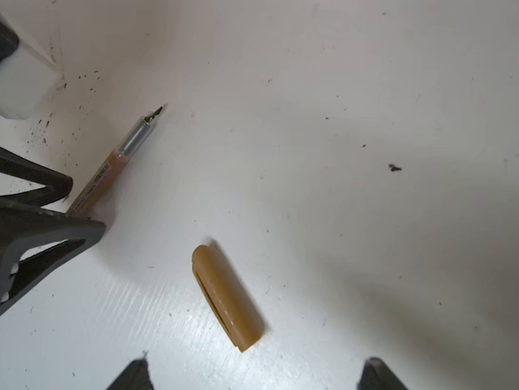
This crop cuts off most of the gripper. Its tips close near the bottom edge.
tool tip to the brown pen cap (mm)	76
